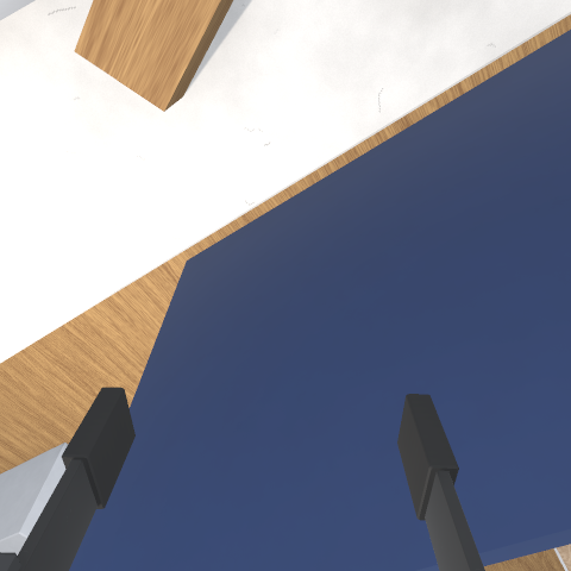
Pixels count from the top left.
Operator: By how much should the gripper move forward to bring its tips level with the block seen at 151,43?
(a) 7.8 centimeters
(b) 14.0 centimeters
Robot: b
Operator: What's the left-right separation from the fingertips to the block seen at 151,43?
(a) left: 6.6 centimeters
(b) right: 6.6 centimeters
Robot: a
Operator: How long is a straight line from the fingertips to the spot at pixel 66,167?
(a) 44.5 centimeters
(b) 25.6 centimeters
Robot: b
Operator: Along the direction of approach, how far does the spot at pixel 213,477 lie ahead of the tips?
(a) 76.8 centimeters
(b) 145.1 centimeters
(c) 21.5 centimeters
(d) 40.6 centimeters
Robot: c
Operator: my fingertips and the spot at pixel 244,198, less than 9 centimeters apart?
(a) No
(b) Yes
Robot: a
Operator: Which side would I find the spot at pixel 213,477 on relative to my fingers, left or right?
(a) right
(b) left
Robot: b
